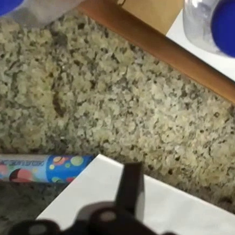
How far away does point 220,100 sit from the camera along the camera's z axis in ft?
1.386

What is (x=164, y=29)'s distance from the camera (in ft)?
1.215

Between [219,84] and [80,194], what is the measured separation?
18.1cm

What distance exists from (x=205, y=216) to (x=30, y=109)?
0.790 feet

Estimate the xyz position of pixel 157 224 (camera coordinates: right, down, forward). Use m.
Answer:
(0.041, 0.109, 0.399)

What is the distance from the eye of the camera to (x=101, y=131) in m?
0.483

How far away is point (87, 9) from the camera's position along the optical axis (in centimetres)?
36.5

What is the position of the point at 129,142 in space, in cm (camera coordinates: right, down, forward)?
(1.5, 3.0, 48.1)

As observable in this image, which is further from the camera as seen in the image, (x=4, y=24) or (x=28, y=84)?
(x=28, y=84)

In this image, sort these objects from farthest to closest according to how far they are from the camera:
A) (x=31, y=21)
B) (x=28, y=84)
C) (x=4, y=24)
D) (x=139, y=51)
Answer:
(x=28, y=84) > (x=4, y=24) > (x=139, y=51) > (x=31, y=21)

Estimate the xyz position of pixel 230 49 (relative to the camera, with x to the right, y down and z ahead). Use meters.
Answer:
(0.052, -0.032, 0.180)

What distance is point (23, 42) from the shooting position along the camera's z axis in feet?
1.483

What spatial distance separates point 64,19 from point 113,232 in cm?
34.8

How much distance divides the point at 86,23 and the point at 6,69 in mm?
114

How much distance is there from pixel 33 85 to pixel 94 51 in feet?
0.288

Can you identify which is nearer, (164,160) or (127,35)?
(127,35)

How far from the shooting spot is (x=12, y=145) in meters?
0.529

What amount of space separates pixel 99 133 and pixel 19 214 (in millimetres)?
169

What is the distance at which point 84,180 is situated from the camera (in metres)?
0.432

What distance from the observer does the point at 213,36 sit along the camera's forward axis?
0.595 ft

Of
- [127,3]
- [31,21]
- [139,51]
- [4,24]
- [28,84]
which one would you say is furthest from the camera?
[28,84]

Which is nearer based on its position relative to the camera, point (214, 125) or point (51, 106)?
point (214, 125)

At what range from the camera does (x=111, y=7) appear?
1.249 ft
